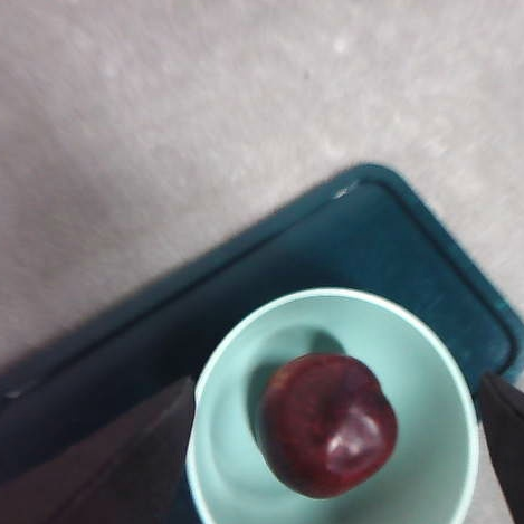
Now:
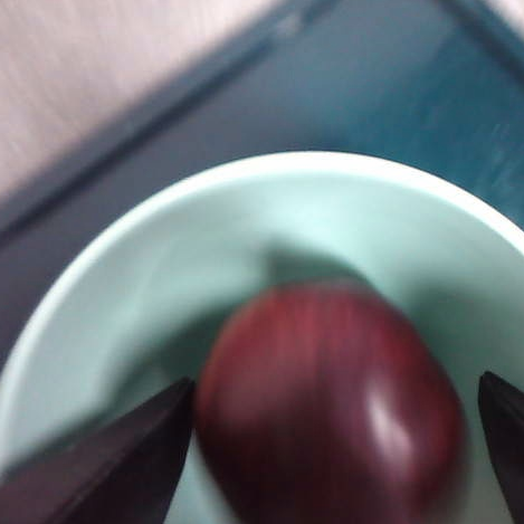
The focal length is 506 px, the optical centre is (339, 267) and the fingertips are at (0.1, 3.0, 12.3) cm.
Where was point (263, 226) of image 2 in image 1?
[308, 322]
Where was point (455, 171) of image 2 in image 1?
[403, 301]
